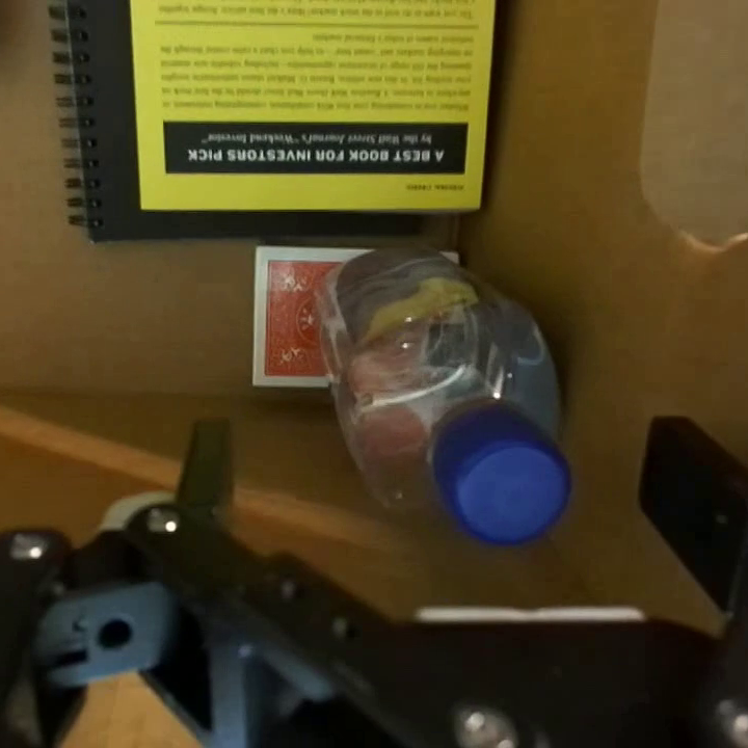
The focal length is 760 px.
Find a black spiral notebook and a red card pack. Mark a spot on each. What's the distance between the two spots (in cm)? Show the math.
Black spiral notebook: at (115, 196), depth ≈ 33.0 cm
Red card pack: at (290, 321), depth ≈ 34.7 cm
Offset across the image ≈ 9.2 cm
Depth offset = 34.7 - 33.0 = 1.7 cm
Distance = √(offset across the image² + depth offset²) = √(9.2² + 1.7²) = 9.4 cm
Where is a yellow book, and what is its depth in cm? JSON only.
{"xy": [313, 167], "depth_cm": 30.5}
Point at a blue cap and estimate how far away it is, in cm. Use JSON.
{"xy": [502, 473], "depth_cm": 17.5}
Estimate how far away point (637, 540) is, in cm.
18.7
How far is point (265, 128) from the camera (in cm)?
30.0
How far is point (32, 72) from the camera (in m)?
0.320
